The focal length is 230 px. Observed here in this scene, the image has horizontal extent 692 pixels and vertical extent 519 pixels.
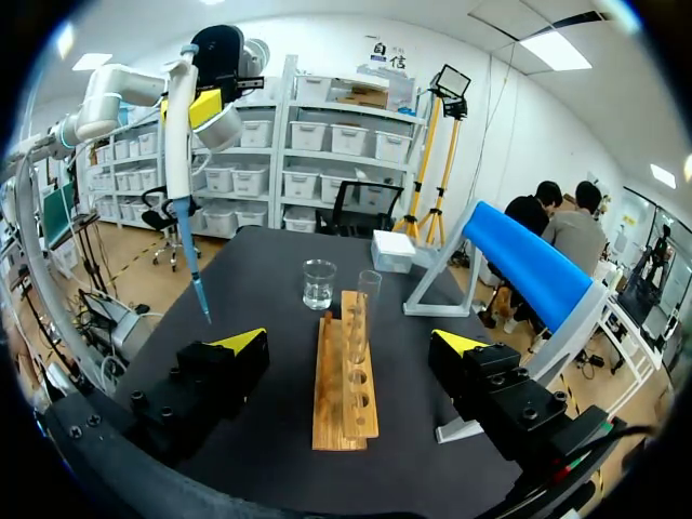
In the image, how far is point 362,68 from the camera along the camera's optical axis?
1731 millimetres

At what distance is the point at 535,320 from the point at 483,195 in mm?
1884

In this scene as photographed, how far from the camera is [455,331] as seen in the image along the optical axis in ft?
1.415

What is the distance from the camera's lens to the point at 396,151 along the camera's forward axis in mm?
1685

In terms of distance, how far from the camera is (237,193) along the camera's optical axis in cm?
178.9

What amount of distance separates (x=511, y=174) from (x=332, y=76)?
2.319m

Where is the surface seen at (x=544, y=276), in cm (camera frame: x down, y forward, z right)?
(2.5, 18.5, 21.5)

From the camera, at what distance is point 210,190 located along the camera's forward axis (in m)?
1.812

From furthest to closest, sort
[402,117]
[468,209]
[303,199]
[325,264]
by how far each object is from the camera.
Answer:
[303,199] > [402,117] > [325,264] > [468,209]

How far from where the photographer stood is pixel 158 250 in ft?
5.736

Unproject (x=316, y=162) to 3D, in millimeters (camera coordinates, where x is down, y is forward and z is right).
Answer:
(-880, 2082, -334)

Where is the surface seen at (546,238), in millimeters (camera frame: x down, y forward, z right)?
(-97, 1077, 1275)

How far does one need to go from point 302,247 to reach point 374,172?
159.6cm

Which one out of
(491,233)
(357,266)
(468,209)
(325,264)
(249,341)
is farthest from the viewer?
(357,266)

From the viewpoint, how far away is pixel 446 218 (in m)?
2.449

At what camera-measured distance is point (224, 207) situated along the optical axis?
6.647ft

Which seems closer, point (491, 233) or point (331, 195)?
point (491, 233)

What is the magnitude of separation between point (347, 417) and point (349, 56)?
102.41 inches

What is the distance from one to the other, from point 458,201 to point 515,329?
1.510 m

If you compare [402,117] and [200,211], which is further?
[200,211]

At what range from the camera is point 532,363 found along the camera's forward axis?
15.8 cm

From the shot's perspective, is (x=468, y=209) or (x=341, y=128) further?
(x=341, y=128)

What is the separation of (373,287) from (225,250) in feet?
1.783
